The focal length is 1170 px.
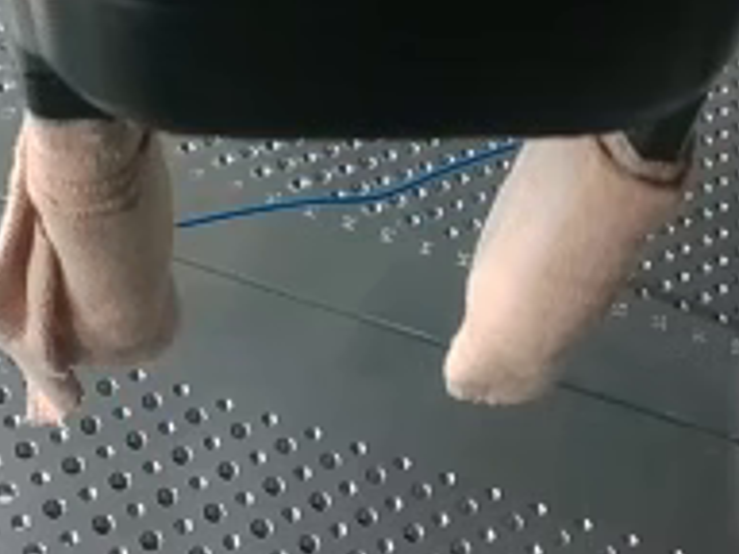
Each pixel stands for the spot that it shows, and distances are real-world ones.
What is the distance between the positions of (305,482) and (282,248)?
0.126 metres

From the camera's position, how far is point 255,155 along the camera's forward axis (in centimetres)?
59.4

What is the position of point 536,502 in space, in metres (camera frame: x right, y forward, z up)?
(0.071, 0.510, -0.096)

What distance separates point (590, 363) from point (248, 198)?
0.598 ft

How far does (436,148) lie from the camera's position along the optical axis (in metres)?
0.630

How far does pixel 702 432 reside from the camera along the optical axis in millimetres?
555

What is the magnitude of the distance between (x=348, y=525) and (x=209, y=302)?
12.1cm

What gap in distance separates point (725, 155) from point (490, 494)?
281mm

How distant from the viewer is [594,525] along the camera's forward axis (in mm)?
510

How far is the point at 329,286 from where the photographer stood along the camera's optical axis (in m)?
0.553

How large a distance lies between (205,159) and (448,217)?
12.7 centimetres

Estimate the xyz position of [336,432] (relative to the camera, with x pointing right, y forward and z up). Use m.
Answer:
(-0.014, 0.505, -0.067)

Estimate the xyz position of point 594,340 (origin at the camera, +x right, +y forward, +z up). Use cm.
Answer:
(10.7, 57.4, -3.0)

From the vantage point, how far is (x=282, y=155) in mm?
599

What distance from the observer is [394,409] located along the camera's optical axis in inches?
20.47

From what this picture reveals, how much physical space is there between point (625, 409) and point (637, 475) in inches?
1.33

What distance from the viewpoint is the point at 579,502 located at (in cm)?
51.5

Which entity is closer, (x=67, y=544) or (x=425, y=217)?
(x=67, y=544)

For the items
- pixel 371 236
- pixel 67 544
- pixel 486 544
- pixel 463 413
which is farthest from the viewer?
pixel 371 236

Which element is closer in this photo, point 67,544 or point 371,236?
point 67,544

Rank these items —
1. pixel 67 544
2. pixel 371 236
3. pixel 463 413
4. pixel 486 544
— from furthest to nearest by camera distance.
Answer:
pixel 371 236 → pixel 463 413 → pixel 486 544 → pixel 67 544

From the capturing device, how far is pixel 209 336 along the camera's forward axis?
1.699 feet
